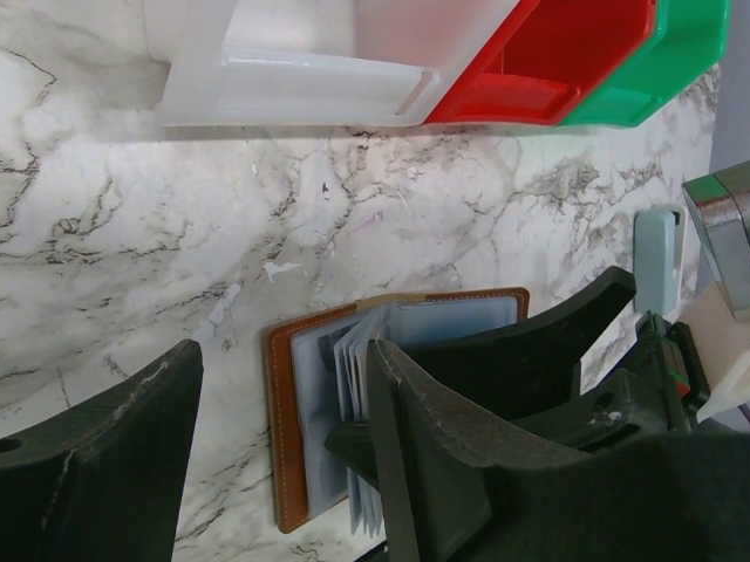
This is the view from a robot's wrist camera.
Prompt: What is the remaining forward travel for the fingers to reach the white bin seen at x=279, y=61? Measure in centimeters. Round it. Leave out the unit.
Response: 8

